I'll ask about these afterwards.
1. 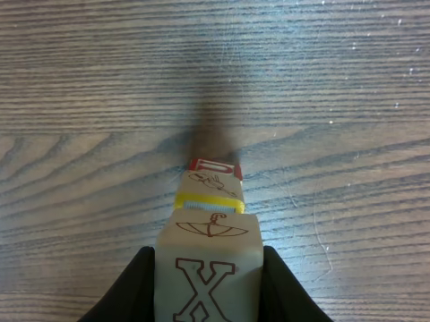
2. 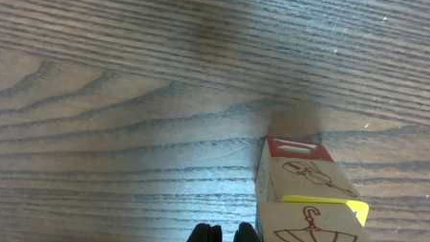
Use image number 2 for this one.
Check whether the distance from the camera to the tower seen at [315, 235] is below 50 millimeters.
no
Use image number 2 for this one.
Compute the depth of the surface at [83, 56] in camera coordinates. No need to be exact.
152 millimeters
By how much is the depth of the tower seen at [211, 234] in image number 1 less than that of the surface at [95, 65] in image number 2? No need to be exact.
66 millimeters
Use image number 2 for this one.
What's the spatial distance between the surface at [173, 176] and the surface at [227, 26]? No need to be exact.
83 millimeters
